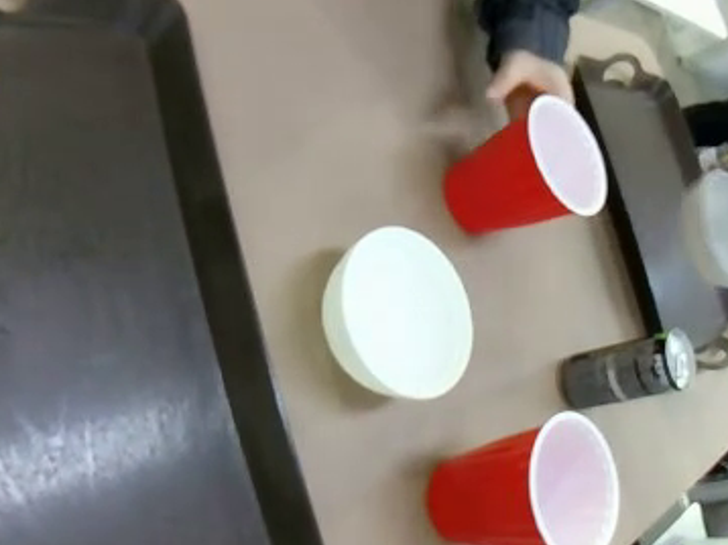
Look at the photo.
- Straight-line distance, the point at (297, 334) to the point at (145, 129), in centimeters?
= 15.8
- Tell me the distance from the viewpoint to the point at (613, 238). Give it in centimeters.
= 77.0
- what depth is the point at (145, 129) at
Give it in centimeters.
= 42.5
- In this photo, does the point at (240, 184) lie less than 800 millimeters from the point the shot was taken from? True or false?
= True
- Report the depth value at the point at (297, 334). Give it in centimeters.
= 46.3
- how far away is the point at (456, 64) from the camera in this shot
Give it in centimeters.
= 66.2
